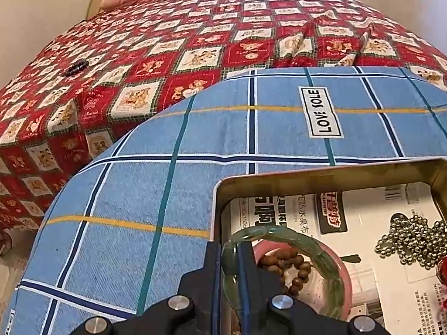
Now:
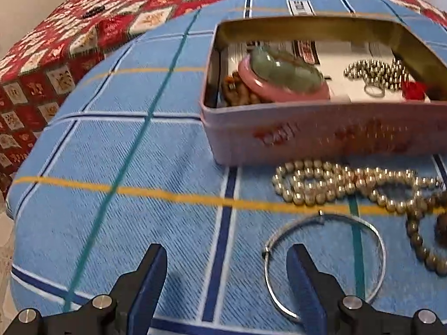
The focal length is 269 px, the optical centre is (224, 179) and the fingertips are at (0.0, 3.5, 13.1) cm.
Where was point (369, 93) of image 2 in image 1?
[403, 276]
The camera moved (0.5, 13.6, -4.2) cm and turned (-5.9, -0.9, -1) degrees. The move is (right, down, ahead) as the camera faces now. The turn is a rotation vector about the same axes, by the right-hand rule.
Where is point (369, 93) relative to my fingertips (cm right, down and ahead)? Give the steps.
In image 1: (403, 276)
Lens distortion: too large to triangulate
Estimated depth: about 20.4 cm
Right of the camera: about 12.8 cm
Down from the camera: about -7.7 cm
From the fingertips = (right, down, depth) - fingertips = (12.8, -7.7, 20.4) - (0.0, 3.5, 13.1) = (12.8, -11.2, 7.3) cm
Would the fingertips close on that exact spot? no
